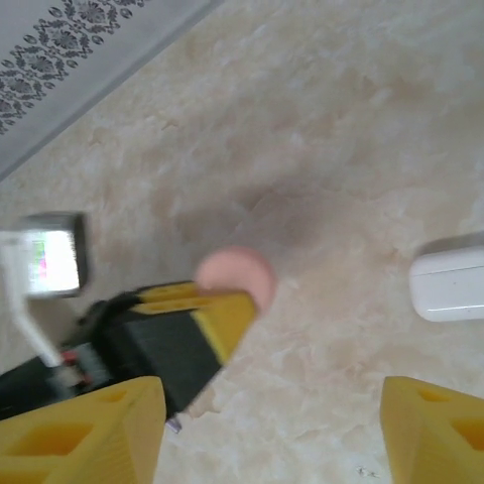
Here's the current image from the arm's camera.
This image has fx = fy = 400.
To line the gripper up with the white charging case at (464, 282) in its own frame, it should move 11.9cm to the right and 5.3cm down.
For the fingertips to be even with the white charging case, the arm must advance 14.0cm.
